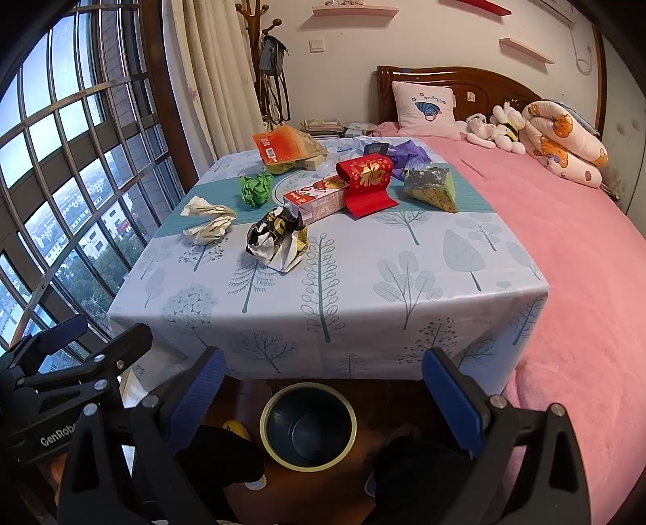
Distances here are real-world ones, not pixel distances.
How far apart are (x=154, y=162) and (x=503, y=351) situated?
1.15 metres

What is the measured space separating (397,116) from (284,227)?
4.582 ft

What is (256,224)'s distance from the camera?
0.30 m

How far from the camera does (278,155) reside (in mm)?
479

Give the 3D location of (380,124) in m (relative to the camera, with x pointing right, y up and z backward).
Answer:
(0.373, 1.001, -1.352)

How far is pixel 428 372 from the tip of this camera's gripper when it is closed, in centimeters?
5.6

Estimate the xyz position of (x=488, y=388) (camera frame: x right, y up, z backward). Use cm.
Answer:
(29.0, -19.4, -33.0)

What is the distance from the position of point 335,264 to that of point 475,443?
25.7 cm

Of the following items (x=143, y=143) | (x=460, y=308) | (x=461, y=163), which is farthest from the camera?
(x=461, y=163)

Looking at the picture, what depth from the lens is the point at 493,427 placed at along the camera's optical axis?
0.05m

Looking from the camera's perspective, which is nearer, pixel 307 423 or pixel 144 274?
pixel 144 274

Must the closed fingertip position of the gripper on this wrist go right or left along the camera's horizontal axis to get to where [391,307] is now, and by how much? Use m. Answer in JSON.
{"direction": "right", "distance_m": 0.070}

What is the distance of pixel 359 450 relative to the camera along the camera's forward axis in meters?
0.65

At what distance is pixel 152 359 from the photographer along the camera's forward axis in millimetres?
353

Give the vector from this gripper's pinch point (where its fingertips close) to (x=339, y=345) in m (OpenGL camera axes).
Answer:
(0.019, -0.045, -0.159)

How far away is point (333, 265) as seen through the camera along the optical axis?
0.978 feet

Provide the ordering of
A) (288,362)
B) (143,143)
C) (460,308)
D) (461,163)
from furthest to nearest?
(461,163) → (143,143) → (288,362) → (460,308)

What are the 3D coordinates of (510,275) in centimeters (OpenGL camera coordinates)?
(24.3, 0.3, -25.2)

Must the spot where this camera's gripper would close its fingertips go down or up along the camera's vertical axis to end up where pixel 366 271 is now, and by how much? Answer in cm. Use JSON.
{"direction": "up", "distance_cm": 4.4}

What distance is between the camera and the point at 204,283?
30.2 centimetres

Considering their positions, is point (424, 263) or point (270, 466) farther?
point (270, 466)

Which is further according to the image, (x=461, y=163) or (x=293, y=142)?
(x=461, y=163)

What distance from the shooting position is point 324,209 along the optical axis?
0.36m

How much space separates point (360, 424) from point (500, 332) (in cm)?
60.2

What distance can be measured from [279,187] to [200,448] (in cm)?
57.7

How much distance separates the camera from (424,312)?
0.25 m

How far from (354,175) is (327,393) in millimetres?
514
